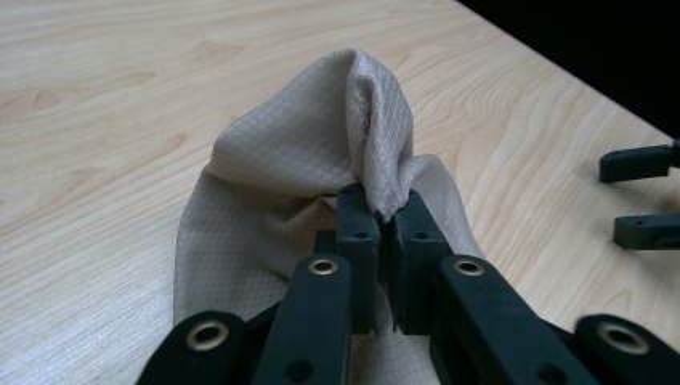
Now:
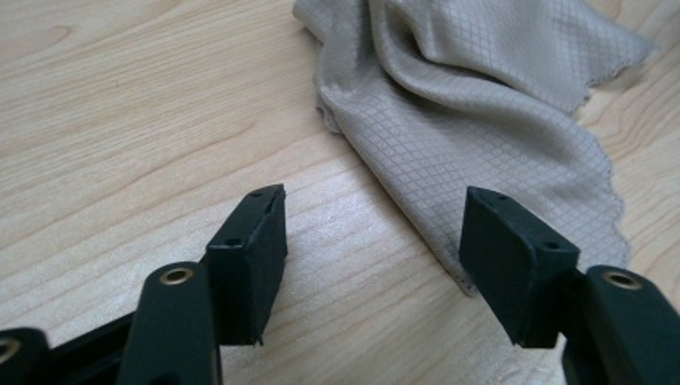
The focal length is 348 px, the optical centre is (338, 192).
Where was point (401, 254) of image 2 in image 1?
out of view
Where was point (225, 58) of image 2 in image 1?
[55, 295]
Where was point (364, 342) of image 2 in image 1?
out of view
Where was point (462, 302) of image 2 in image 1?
out of view
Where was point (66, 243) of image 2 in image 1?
out of view
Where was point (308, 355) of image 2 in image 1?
out of view
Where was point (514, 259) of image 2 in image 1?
on the gripper
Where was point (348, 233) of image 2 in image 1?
out of view
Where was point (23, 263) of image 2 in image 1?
out of view
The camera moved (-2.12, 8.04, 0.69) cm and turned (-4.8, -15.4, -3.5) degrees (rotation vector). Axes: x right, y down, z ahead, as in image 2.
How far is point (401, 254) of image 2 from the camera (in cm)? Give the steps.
In image 1: out of view, so can't triangulate
Depth by eye ≈ 10.9 cm
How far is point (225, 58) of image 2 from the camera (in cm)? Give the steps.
In image 1: (55, 295)
Lens distortion: small
Corrected for the turn = (55, 295) rotated by (4.8, 15.4, 3.5) degrees = (185, 239)
Shift in y = 239 − 58 = 181 px
Pixels from centre = 239 − 192 = 47 px
Depth = (focal length × move down − pixels from centre × move ahead) / shift = (348 × 8.04 − 47 × 0.69) / 181 = (2797.92 − 32.43) / 181 = 2765.49 / 181 = 15.3 cm
